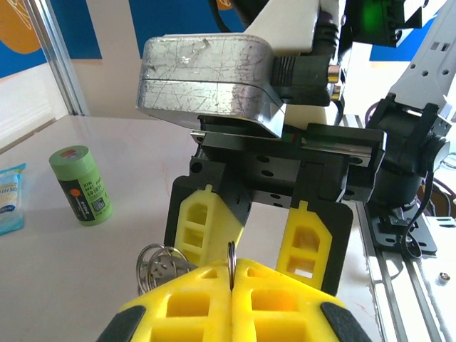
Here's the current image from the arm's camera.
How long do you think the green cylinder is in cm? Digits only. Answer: 11.4
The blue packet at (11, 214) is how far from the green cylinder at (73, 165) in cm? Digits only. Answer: 16.9
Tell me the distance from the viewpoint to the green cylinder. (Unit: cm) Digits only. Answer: 34.8
